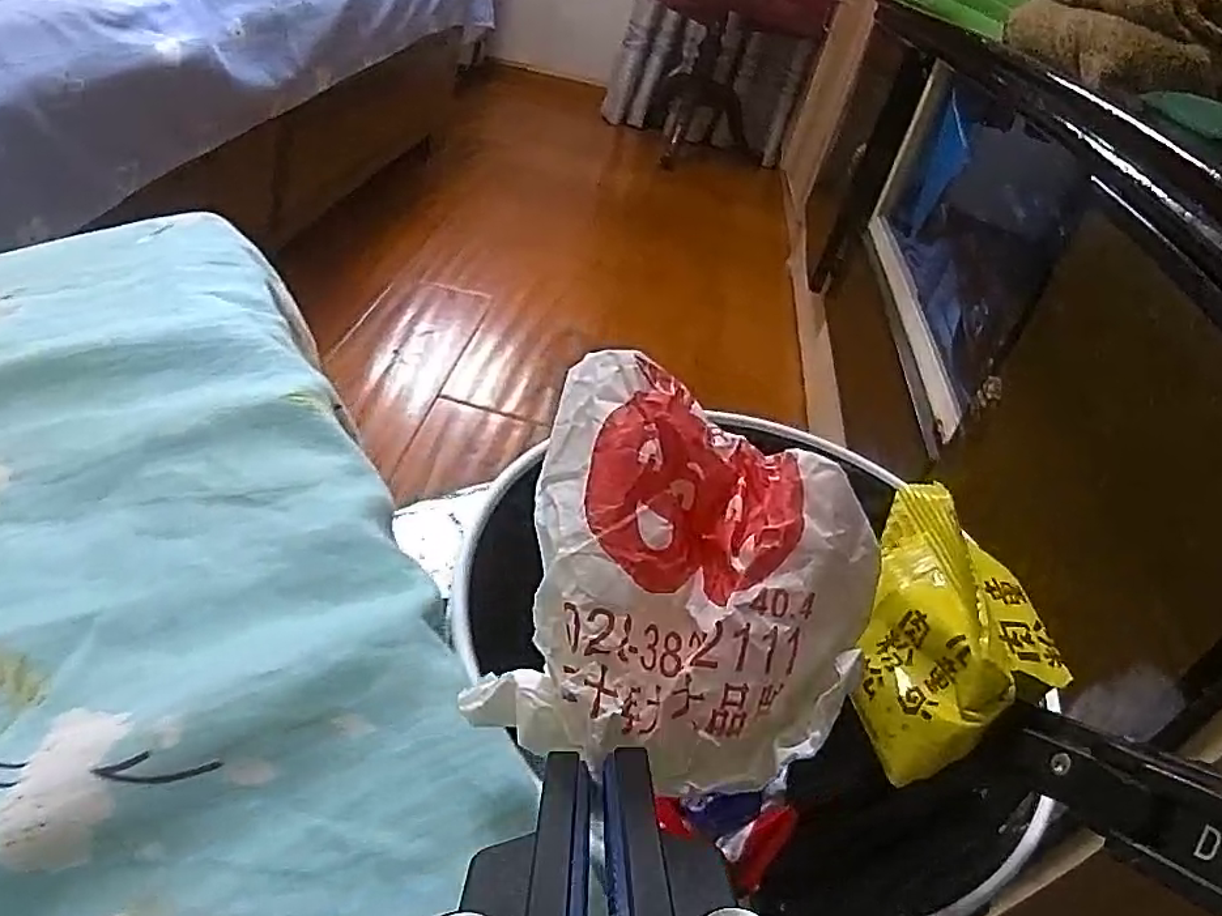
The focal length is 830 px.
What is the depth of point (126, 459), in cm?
19.9
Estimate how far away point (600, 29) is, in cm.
192.4
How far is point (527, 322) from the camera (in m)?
1.206
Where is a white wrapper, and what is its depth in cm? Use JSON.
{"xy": [709, 584], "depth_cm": 12.1}
